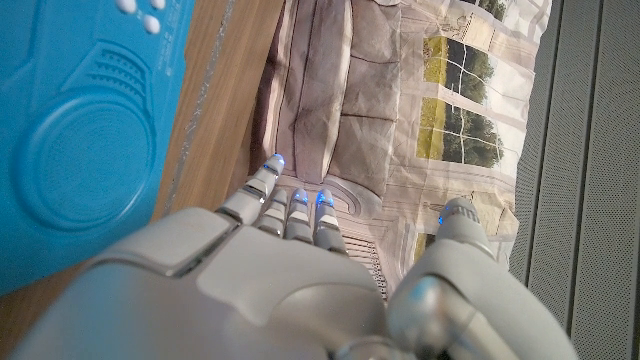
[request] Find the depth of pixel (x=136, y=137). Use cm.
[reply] 11.9
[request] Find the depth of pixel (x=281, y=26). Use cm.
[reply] 58.3
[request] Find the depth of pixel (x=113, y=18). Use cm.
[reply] 9.1
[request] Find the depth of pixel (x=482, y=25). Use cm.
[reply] 70.3
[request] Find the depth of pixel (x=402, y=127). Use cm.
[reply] 58.2
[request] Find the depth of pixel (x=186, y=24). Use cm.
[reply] 13.1
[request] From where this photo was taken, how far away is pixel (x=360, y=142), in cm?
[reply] 58.6
